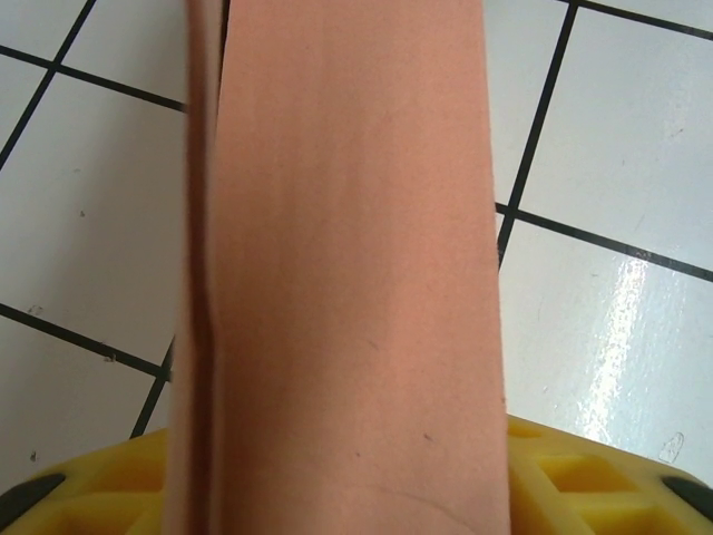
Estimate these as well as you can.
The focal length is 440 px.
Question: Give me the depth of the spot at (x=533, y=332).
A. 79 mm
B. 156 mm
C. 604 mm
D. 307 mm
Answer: B

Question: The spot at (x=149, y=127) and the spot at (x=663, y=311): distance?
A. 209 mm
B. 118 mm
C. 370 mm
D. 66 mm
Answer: A

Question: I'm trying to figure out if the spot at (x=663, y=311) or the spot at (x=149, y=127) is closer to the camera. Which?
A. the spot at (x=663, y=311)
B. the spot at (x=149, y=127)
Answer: A

